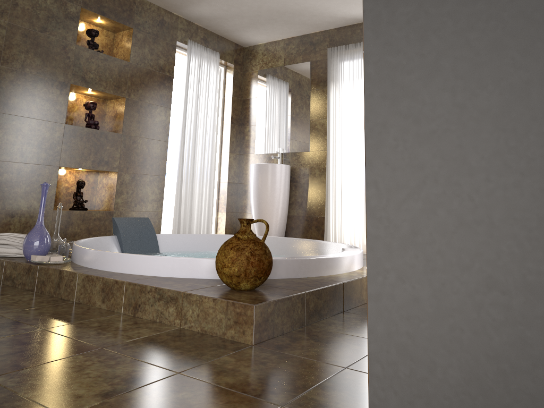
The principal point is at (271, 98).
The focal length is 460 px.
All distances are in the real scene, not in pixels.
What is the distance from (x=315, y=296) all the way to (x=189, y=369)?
710mm

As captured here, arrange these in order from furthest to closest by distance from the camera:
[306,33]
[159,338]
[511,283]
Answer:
1. [306,33]
2. [159,338]
3. [511,283]

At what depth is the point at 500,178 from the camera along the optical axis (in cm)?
64

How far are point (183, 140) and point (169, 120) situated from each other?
0.27 metres

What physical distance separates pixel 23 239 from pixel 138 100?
2136 millimetres

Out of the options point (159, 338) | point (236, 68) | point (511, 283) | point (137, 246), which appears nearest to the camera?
point (511, 283)

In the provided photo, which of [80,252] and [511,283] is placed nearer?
[511,283]

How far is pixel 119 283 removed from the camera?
1923 millimetres

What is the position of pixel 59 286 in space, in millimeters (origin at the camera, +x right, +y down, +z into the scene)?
(-996, 881, 2149)

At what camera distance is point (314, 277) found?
2.19 metres

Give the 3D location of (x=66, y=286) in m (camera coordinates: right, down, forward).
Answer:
(-0.95, 0.87, 2.12)

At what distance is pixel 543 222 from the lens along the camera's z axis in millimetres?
600

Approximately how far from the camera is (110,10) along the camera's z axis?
4405 millimetres

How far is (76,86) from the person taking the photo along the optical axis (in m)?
4.07

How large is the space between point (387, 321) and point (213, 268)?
4.90ft

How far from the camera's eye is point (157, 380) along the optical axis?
3.87 feet

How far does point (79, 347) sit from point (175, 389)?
473 millimetres

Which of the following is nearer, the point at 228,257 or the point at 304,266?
the point at 228,257

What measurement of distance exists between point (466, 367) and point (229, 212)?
16.6ft

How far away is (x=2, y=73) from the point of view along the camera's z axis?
3520mm

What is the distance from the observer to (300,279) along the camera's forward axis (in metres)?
2.10

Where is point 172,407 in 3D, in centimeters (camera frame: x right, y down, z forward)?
(-22, 69, 103)

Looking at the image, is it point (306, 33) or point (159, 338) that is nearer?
point (159, 338)
